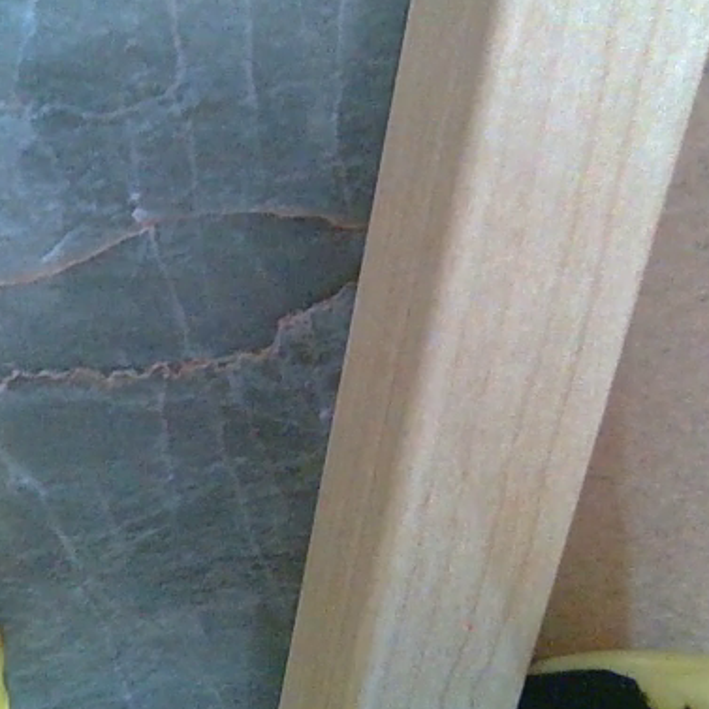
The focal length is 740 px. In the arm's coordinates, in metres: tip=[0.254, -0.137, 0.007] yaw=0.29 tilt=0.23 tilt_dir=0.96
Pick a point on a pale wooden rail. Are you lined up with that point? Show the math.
Pale wooden rail: pixel (555, 51)
Spot straight below the gripper: (289, 651)
Offset right in the picture ~ 0.023 m
Offset up in the picture ~ 0.068 m
Picture right, in the arm's axes = (cos(yaw), sin(yaw)) = (cos(0.29), sin(0.29)) = (0.958, 0.286)
Picture up, in the arm's axes = (-sin(yaw), cos(yaw)) = (-0.286, 0.958)
Move = offset right * picture right + offset up * picture up = 0.023 * (0.958, 0.286) + 0.068 * (-0.286, 0.958) = (0.003, 0.072) m
Goal = tip + move = (0.254, -0.137) + (0.003, 0.072) = (0.257, -0.065) m
Distance to move = sqrt(0.003**2 + 0.072**2) = 0.072 m
Lined up (within 0.02 m)? 0.072 >= 0.02, so no
